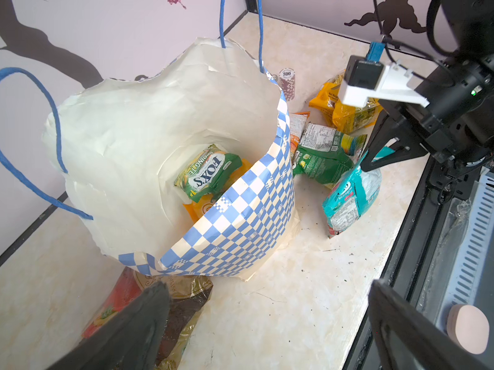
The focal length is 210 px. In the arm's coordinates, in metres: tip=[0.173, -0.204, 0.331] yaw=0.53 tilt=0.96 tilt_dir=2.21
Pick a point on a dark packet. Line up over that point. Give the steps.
Dark packet: pixel (187, 304)
Where the gripper would land: (293, 293)
Offset right in the image: about -0.171 m
Offset up in the image: about -0.015 m
Image right, in the arm's axes = (cos(yaw), sin(yaw)) = (cos(0.53), sin(0.53)) = (0.863, 0.506)
Image up, in the arm's axes = (-sin(yaw), cos(yaw)) = (-0.506, 0.863)
Move = offset right * image right + offset up * image up = -0.171 * (0.863, 0.506) + (-0.015) * (-0.506, 0.863) = (-0.140, -0.099) m
New position = tip + move = (0.173, -0.204) + (-0.140, -0.099) = (0.033, -0.303) m
Distance to move = sqrt((-0.140)^2 + (-0.099)^2) = 0.171 m
Lined up before the move (within 0.02 m)? 0.171 >= 0.02, so no
